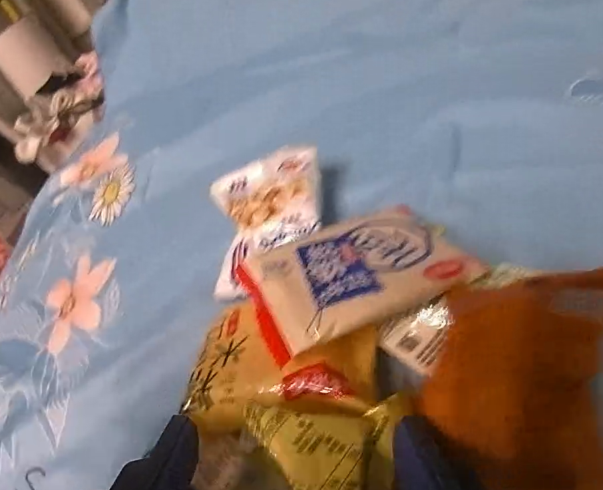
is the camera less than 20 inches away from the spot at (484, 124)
yes
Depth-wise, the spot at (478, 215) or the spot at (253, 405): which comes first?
spot at (253, 405)
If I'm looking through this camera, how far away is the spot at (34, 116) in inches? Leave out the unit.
22.1
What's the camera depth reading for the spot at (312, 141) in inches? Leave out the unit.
11.9
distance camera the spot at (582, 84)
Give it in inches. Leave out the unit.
9.9
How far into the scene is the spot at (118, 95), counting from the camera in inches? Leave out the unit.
21.0
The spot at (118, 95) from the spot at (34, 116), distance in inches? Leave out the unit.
7.0
